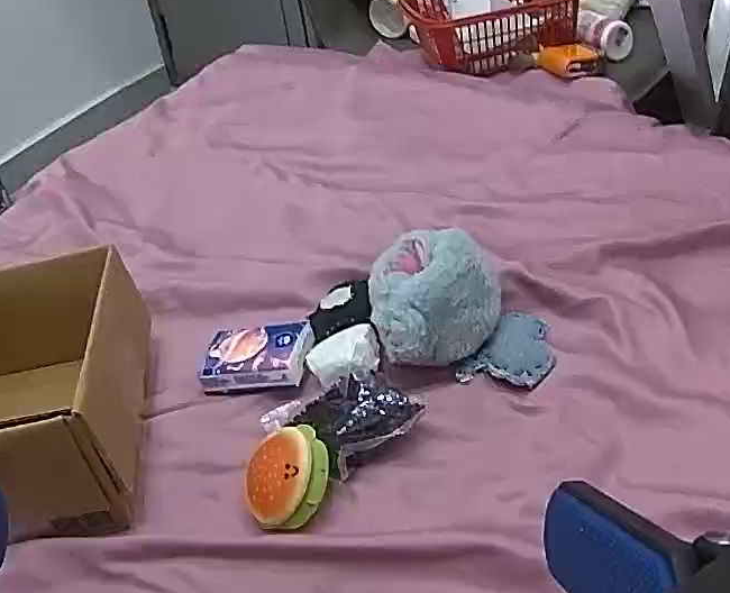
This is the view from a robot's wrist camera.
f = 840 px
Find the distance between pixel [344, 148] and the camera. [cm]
I'd say 80.2 cm.

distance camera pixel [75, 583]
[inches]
Somewhere near 17.9 in.

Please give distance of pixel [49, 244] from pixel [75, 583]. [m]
Estimated: 0.395 m.

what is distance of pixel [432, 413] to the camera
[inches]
Pixel [432, 413] sits about 20.8 in away.

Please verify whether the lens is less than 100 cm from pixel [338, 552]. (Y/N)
Y

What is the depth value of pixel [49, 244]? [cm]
Looks like 75.4 cm.

